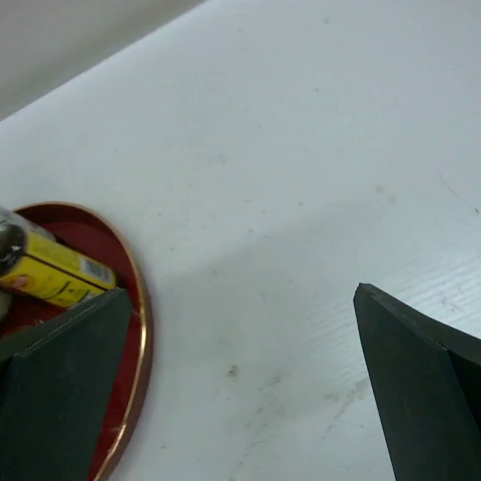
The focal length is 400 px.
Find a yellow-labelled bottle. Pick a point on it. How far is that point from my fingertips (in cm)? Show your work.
Where the fingertips would meet: at (241, 295), depth: about 14.9 cm
Yellow-labelled bottle: at (28, 263), depth: about 24.9 cm
Forward = object depth - fingertip depth = 24.9 - 14.9 = 10.0 cm
Right of the fingertips: about -13.9 cm
Down from the fingertips: about -0.7 cm
Total distance = sqrt(forward^2 + right^2 + down^2) = sqrt(10.0^2 + (-13.9)^2 + (-0.7)^2) = 17.1 cm
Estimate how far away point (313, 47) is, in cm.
38.1
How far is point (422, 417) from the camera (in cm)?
8.9
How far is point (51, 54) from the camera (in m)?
0.508
